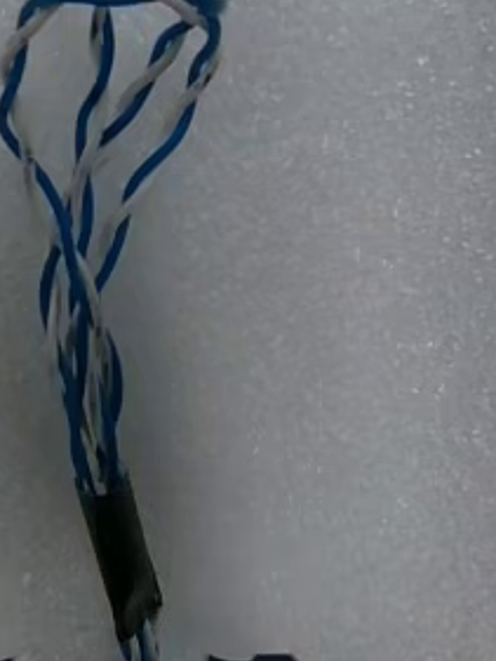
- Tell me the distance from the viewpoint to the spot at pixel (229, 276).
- 10.1 cm
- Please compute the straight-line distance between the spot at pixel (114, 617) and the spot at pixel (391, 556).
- 3.4 cm
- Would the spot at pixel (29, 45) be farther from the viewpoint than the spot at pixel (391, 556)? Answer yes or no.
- no
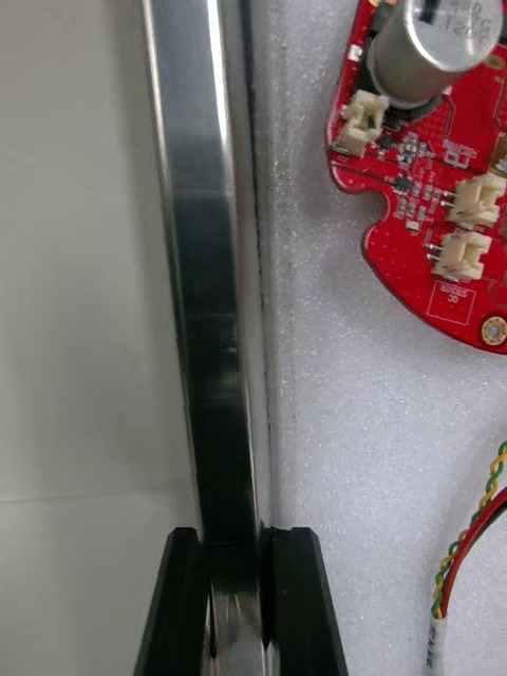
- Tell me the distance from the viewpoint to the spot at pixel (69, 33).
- 8.4 cm
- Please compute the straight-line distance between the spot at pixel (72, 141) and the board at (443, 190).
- 7.7 cm
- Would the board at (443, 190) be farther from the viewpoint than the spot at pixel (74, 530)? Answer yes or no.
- no
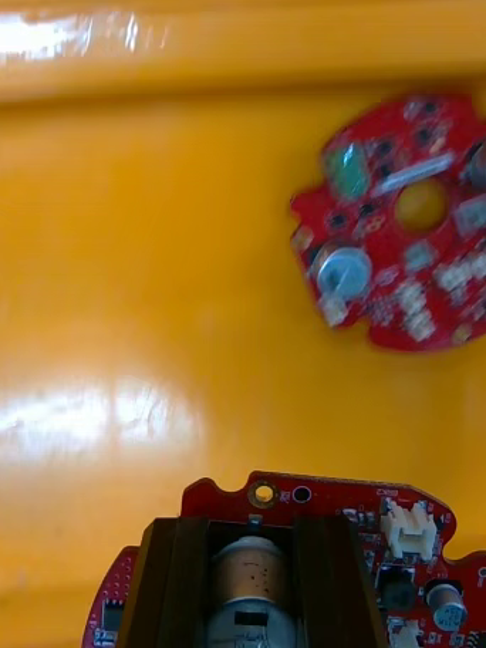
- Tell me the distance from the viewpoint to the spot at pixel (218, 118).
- 17.4 cm
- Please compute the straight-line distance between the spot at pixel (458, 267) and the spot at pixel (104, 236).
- 12.3 cm
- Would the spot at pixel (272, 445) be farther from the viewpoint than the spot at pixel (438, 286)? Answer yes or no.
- yes
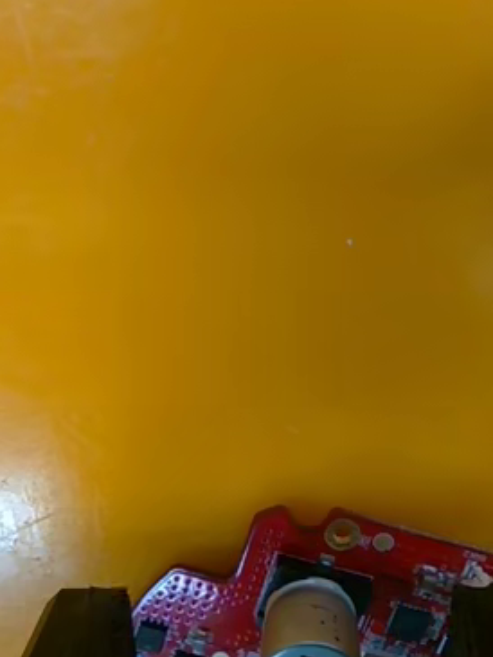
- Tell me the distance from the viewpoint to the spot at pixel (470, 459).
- 12.3 cm
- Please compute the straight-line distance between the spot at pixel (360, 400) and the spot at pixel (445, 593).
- 3.7 cm
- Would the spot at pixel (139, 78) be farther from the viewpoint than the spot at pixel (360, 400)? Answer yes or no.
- no
